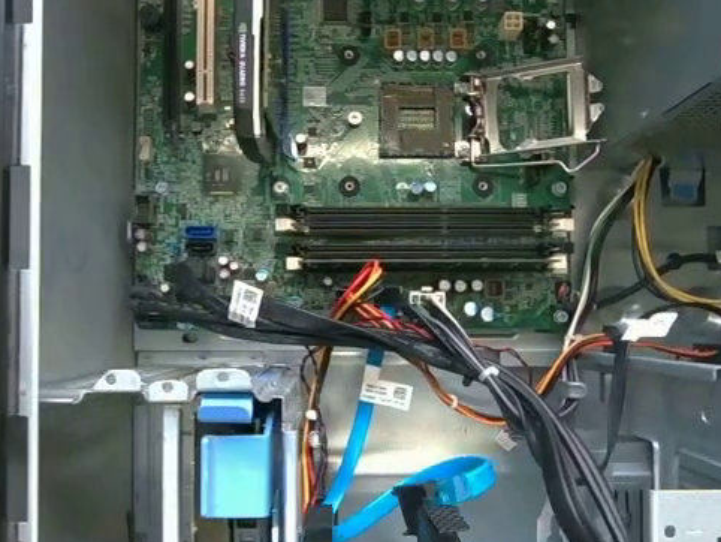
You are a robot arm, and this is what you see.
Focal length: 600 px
Question: Would the surface at column 615, row 376 be more than 0.1 meters from the camera in this shot? True or false?
Answer: True

Question: what's the real distance the surface at column 615, row 376 to the surface at column 407, row 153
Tell me briefly.
Answer: Best guess: 0.159 meters.

Question: Where along the depth axis is the surface at column 407, row 153, counting from the camera? Tell me briefly.
Answer: Maybe 0.336 meters.

Question: how far between the surface at column 340, row 83 and the surface at column 133, row 225
Tell me briefly.
Answer: Close to 0.140 meters.

Question: What depth does the camera see the surface at column 340, row 83 at? Tell me briefly.
Answer: About 0.341 meters.

Question: How long would a straight line from the surface at column 335, row 458 to the surface at column 153, row 87 be? Tell me briefly.
Answer: Approximately 0.235 meters.

Question: depth of the surface at column 133, row 225
Tell me briefly.
Answer: About 0.321 meters.

Question: the depth at the surface at column 281, row 18? Tell me briefly.
Answer: The camera is 0.338 meters from the surface at column 281, row 18.

